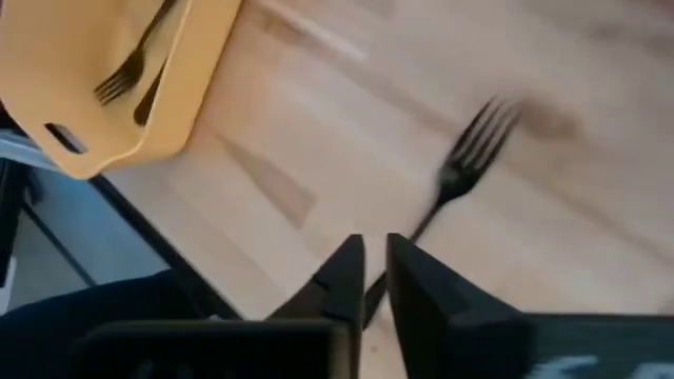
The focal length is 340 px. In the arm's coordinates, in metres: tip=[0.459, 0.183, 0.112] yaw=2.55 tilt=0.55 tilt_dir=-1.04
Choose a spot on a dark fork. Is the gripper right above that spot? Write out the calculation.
Dark fork: at (463, 179)
Spot straight below the gripper: (451, 199)
Error right in the image ≈ 0.007 m
Error up in the image ≈ 0.013 m
Image right, in the arm's axes = (cos(yaw), sin(yaw)) = (cos(2.55), sin(2.55)) = (-0.830, 0.558)
Image up, in the arm's axes = (-sin(yaw), cos(yaw)) = (-0.558, -0.830)
Move = error right × image right + error up × image up = 0.007 × (-0.830, 0.558) + 0.013 × (-0.558, -0.830) = (-0.013, -0.007) m
Goal = tip + move = (0.459, 0.183) + (-0.013, -0.007) = (0.446, 0.176) m
Length of the move = √((-0.013)² + (-0.007)²) = 0.015 m
Lined up (within 0.02 m)? 0.015 < 0.02, so yes
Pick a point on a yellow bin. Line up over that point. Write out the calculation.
Yellow bin: at (63, 58)
Spot straight below the gripper: (451, 199)
Error right in the image ≈ -0.312 m
Error up in the image ≈ 0.106 m
Image right, in the arm's axes = (cos(yaw), sin(yaw)) = (cos(2.55), sin(2.55)) = (-0.830, 0.558)
Image up, in the arm's axes = (-sin(yaw), cos(yaw)) = (-0.558, -0.830)
Move = error right × image right + error up × image up = -0.312 × (-0.830, 0.558) + 0.106 × (-0.558, -0.830) = (0.200, -0.262) m
Goal = tip + move = (0.459, 0.183) + (0.200, -0.262) = (0.659, -0.079) m
Length of the move = √(0.200² + (-0.262)²) = 0.330 m
Lined up before moving (within 0.02 m)? 0.330 ≥ 0.02, so no
